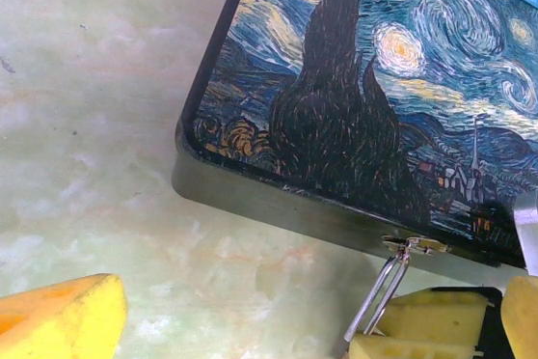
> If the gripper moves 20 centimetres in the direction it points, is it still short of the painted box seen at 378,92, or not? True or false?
false
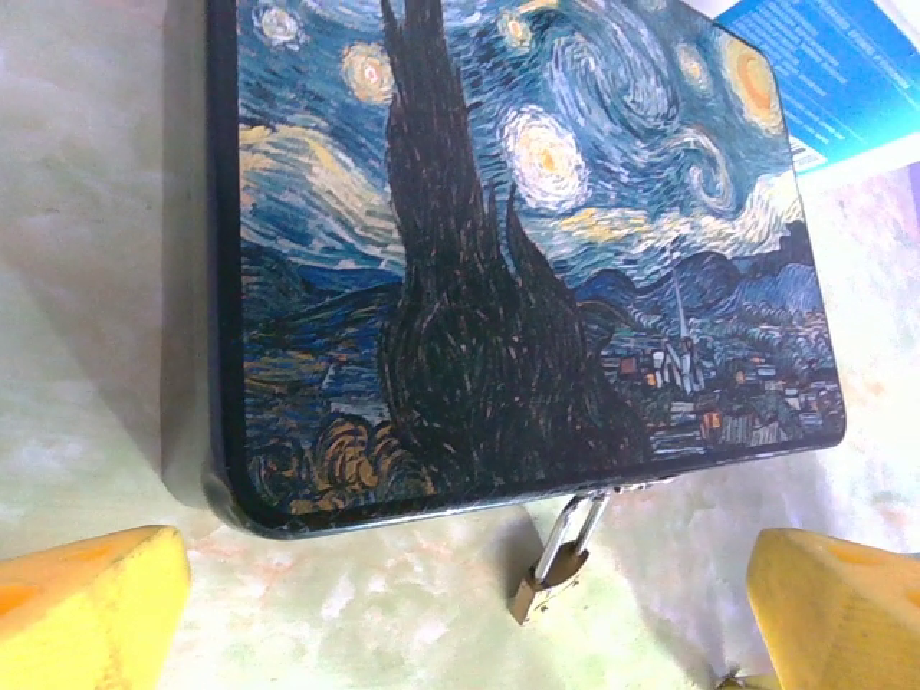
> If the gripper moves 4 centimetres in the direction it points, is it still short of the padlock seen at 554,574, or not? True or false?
true
